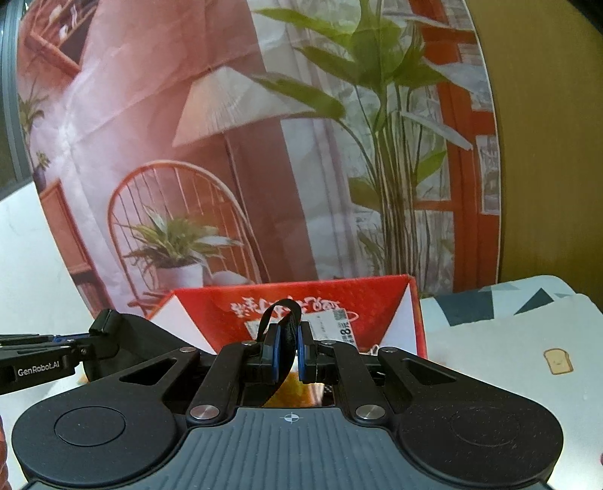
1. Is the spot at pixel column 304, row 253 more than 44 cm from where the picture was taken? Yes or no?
Yes.
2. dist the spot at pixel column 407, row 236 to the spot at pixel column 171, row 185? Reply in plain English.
The 3D distance between the spot at pixel column 407, row 236 and the spot at pixel column 171, row 185 comes to 49.8 cm.
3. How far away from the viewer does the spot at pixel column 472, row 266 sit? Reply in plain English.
The spot at pixel column 472, row 266 has a depth from the camera of 49.1 cm.
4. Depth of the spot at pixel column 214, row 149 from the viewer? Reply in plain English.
The spot at pixel column 214, row 149 sits 50.1 cm from the camera.
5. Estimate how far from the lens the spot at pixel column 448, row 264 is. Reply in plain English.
In this image, the depth of the spot at pixel column 448, row 264 is roughly 50.2 cm.
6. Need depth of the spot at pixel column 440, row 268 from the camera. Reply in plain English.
The depth at the spot at pixel column 440, row 268 is 50.9 cm.
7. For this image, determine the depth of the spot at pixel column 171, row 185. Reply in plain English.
The distance from the camera to the spot at pixel column 171, row 185 is 55.4 cm.
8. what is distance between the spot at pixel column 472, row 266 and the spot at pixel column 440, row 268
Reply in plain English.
The distance of the spot at pixel column 472, row 266 from the spot at pixel column 440, row 268 is about 7.3 cm.
